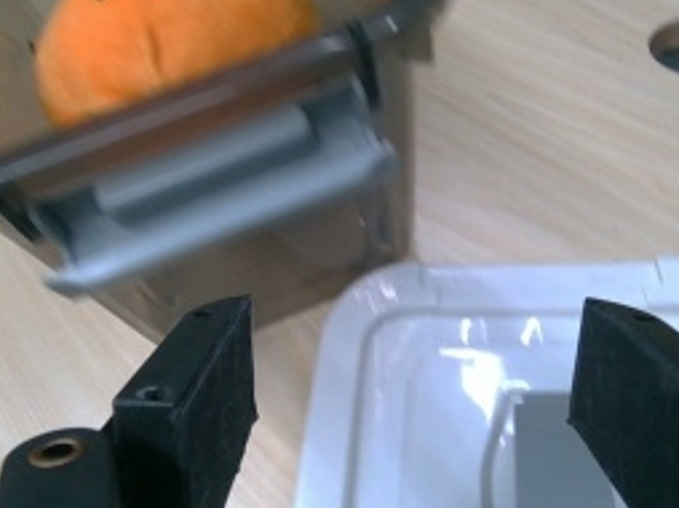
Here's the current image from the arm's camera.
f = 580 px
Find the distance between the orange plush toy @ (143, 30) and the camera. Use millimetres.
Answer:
201mm
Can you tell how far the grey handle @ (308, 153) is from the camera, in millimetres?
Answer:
153mm
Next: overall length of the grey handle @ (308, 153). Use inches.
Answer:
3.5in
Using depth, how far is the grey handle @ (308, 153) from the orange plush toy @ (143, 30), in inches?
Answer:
3.8in
